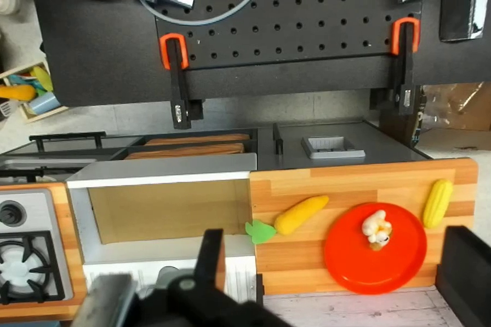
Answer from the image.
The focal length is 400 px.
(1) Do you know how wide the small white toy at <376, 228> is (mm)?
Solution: 45 mm
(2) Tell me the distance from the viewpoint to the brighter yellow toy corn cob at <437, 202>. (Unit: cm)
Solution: 68.5 cm
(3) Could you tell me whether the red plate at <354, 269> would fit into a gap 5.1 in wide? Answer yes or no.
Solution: No
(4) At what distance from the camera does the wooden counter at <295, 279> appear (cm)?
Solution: 77.4 cm
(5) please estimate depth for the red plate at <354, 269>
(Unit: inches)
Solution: 29.7 in
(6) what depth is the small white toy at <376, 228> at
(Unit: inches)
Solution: 26.8 in
